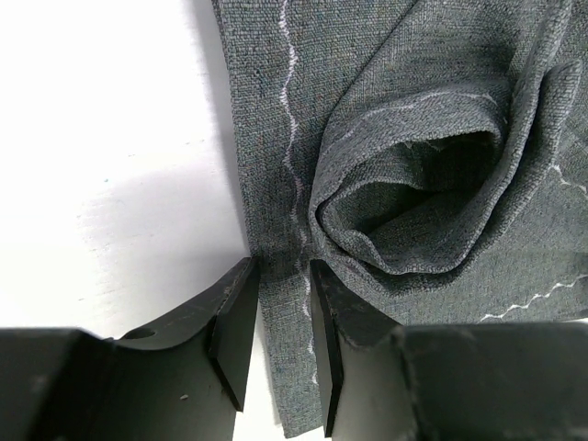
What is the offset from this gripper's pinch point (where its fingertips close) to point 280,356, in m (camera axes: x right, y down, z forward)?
(-0.002, 0.044, 0.016)

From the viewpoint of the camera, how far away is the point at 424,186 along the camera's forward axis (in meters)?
0.147

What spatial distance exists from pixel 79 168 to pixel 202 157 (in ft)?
0.126

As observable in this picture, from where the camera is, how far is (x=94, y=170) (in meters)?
0.114

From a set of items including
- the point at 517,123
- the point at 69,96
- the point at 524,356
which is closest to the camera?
the point at 524,356

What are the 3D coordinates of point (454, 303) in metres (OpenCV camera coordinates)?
(0.090, 0.045, 0.204)

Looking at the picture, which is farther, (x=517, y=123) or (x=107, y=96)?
(x=517, y=123)

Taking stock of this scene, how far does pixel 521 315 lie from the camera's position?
23.0 centimetres

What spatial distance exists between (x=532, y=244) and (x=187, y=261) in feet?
0.630

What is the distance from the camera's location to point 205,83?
0.116 meters

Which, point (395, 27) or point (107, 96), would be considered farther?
point (395, 27)

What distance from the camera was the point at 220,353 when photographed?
7.7 centimetres

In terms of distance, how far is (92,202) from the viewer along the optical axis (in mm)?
117

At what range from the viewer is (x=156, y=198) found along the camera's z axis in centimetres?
12.4

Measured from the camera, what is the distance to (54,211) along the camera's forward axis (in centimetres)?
11.4

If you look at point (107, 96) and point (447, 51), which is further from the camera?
point (447, 51)

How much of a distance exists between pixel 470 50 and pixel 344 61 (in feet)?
0.182

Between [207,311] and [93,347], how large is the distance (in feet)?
0.175

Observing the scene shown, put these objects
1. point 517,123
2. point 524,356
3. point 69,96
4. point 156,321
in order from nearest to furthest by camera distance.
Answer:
point 524,356, point 156,321, point 69,96, point 517,123

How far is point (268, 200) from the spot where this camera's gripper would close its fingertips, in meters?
0.030

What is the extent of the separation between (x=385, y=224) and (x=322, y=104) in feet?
0.185

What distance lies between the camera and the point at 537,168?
126 millimetres

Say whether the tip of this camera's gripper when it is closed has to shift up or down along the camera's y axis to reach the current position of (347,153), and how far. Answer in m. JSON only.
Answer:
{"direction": "up", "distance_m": 0.041}

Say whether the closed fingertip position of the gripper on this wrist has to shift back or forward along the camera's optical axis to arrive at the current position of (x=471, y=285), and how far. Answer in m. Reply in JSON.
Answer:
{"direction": "forward", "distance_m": 0.055}

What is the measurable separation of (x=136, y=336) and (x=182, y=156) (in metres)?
0.069

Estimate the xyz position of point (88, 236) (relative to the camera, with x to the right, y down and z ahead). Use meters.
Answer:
(-0.071, 0.004, 0.121)

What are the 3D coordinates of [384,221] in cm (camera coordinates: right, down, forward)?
(3.8, -0.2, 15.4)
